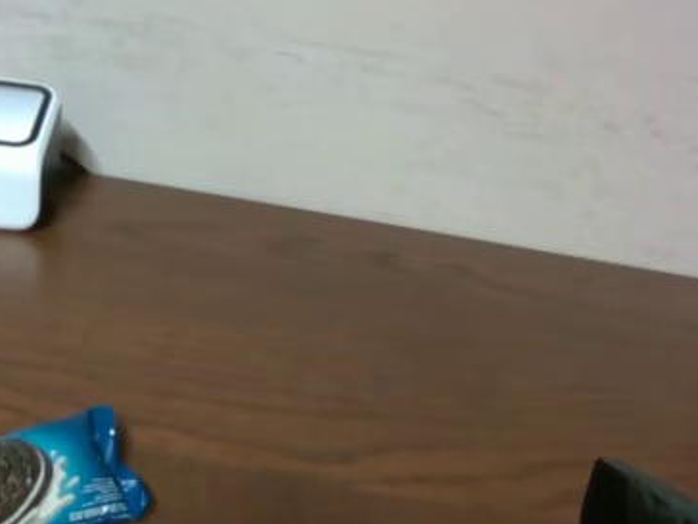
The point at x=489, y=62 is 16 centimetres above the table.
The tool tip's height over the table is 16 centimetres.
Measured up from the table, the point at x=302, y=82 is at 12 centimetres.
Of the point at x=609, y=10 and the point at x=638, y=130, the point at x=638, y=130 is lower.
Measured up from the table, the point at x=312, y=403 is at 0 centimetres.
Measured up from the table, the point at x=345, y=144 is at 7 centimetres.
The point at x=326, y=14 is 18 centimetres above the table.
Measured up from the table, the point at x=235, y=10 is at 17 centimetres.
